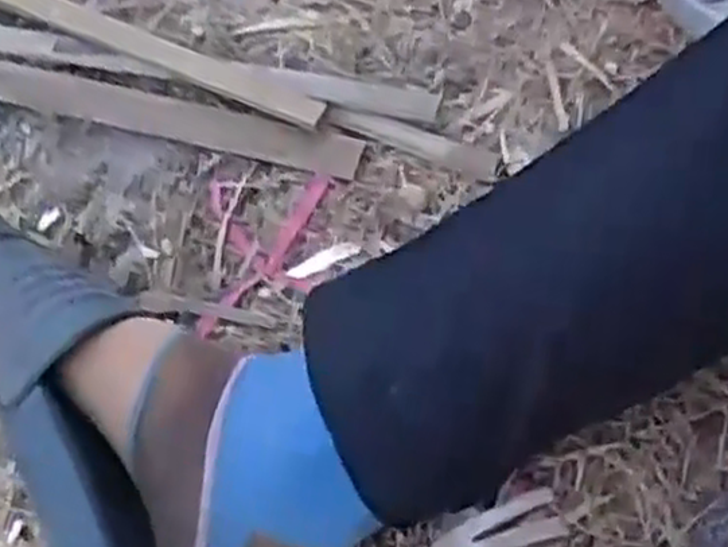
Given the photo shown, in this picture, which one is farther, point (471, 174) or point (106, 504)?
point (471, 174)

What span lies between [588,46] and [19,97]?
0.34 metres

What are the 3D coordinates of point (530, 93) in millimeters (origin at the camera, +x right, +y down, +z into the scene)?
(93, -99, 578)

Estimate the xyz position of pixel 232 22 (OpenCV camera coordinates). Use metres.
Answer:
(-0.079, -0.151, 0.638)

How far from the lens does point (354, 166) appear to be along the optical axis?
1.890 ft

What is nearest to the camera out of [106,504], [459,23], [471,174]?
[106,504]

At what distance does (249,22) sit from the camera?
637 millimetres

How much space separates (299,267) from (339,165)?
6.6cm

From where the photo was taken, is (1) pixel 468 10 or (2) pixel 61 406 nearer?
(2) pixel 61 406

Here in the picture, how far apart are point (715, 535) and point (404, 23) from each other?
1.110 ft

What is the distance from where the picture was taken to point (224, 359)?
46.8 cm

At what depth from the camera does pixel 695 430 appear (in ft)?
1.55

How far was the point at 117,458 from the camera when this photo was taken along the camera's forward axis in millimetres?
458

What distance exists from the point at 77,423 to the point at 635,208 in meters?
0.26

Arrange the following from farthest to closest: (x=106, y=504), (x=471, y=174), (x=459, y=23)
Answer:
(x=459, y=23) > (x=471, y=174) > (x=106, y=504)

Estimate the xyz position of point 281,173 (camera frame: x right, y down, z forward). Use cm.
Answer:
(-4.5, -5.5, 58.1)

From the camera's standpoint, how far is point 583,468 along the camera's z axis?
0.47 meters

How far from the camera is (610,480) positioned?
47.0cm

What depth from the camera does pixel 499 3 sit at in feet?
2.01

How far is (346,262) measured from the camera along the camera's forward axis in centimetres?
54.7

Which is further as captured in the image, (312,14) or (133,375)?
(312,14)

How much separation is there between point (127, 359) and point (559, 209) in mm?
205
